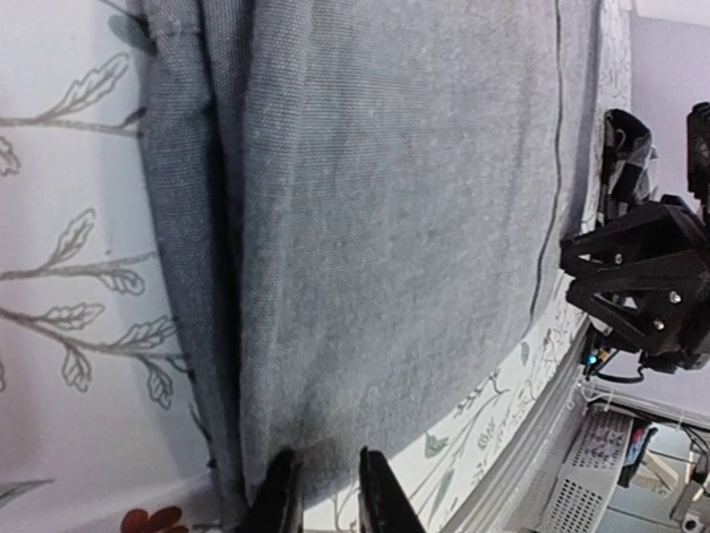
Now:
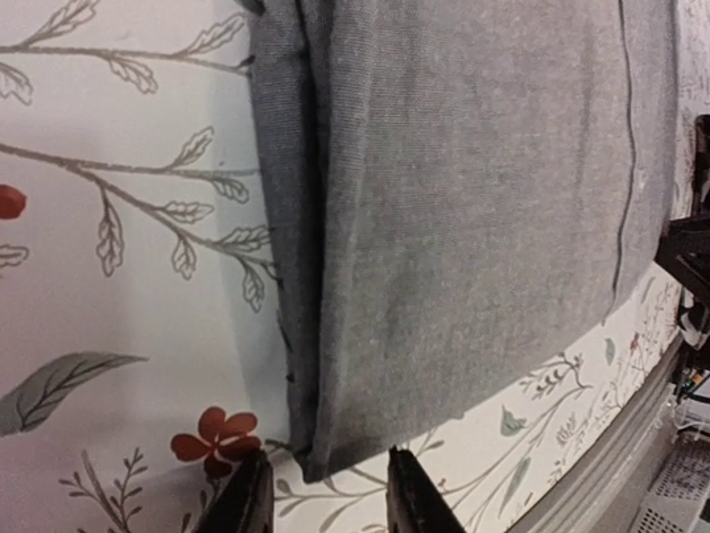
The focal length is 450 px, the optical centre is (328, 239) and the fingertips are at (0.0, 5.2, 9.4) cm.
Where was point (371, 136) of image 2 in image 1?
[292, 217]
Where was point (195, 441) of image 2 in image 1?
out of view
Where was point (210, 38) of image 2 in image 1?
[85, 91]
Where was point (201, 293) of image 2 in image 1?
[101, 403]
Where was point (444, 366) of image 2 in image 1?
[358, 419]
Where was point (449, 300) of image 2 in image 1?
[368, 365]
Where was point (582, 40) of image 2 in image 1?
[523, 69]
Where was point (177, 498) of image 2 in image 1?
out of view
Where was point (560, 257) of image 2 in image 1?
[482, 299]
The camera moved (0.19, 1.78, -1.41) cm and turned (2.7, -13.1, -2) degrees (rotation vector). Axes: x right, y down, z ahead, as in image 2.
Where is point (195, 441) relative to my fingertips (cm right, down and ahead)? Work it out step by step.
Same point in image 1: out of view, so can't triangulate
Depth by eye ~ 8.4 cm
Right of the camera ~ -2.7 cm
Down from the camera ~ 4.2 cm
Offset = (right, down, depth) - fingertips = (-2.7, 4.2, 8.4) - (0.0, 5.2, 9.4) = (-2.7, -1.0, -1.0) cm
Is that point where the fingertips would close? maybe
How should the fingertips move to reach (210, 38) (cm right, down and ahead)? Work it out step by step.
Same point in image 1: (85, 91)
Lens distortion: large, but it mostly cancels out here
Without the rotation = (85, 91) rotated by (-2.7, 13.1, 2) degrees = (212, 120)
Shift in y = 120 - 38 = 82 px
Pixels from centre = 120 - 239 = -119 px
Depth = (focal length * move down - pixels from centre * move ahead) / shift = (450 * 1.78 - (-119) * (-1.41)) / 82 = (801 - 167.79) / 82 = 633.21 / 82 = 7.7 cm
Right of the camera ~ -2.2 cm
Down from the camera ~ -3.8 cm
Offset = (right, down, depth) - fingertips = (-2.2, -3.8, 7.7) - (0.0, 5.2, 9.4) = (-2.2, -9.0, -1.7) cm
Is that point where the fingertips would close? no
